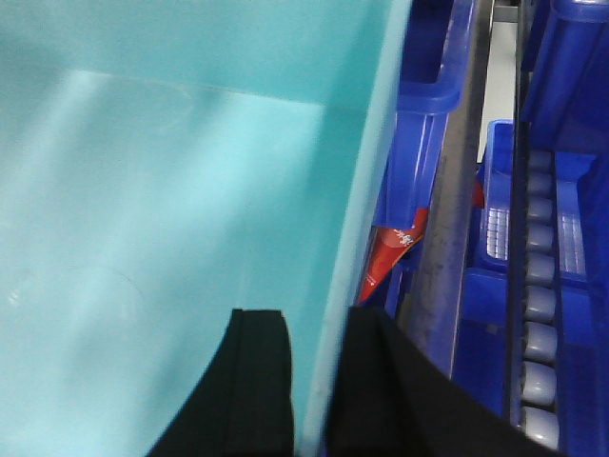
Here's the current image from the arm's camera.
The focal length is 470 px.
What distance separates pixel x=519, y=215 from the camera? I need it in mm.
460 millimeters

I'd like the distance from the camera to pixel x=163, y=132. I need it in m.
0.230 meters

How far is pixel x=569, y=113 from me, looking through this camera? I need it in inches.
17.9 inches

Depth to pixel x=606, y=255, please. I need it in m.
0.406 meters

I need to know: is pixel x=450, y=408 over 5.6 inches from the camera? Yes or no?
no

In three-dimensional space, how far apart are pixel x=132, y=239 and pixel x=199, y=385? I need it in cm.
14.6 centimeters

